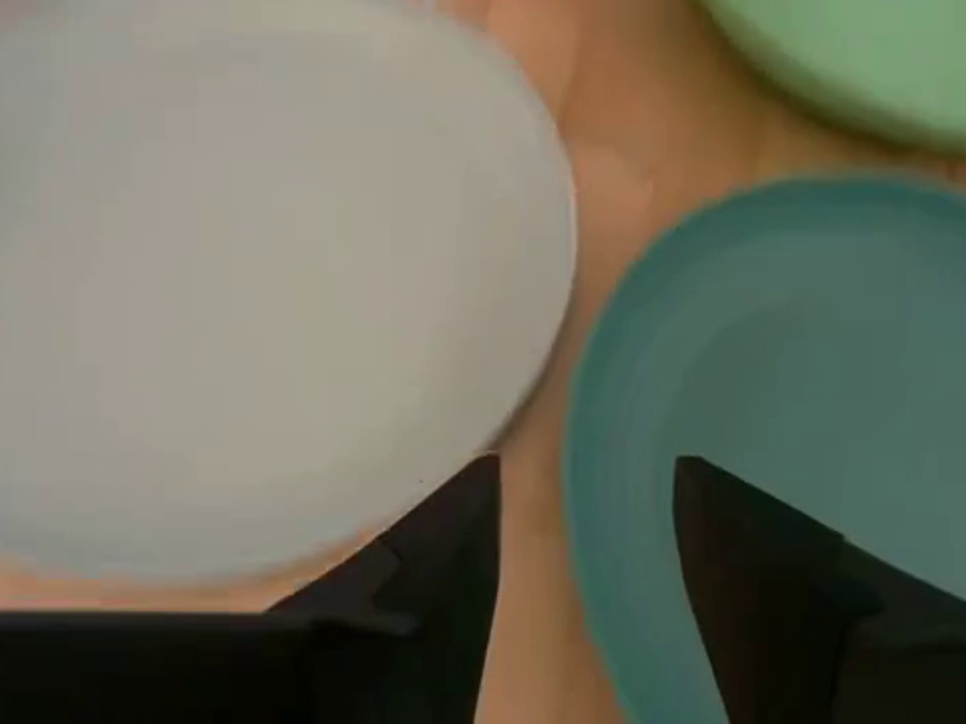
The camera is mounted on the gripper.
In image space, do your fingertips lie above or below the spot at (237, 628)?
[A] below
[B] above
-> B
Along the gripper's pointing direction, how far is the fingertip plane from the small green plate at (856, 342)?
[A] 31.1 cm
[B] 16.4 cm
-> B
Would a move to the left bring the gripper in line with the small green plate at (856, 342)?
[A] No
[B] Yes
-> A
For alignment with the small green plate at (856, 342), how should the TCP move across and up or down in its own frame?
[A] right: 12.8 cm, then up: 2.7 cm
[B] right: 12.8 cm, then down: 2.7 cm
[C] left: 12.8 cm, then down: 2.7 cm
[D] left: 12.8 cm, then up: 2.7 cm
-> B
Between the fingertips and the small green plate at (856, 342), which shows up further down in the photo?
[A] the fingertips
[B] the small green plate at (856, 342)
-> A
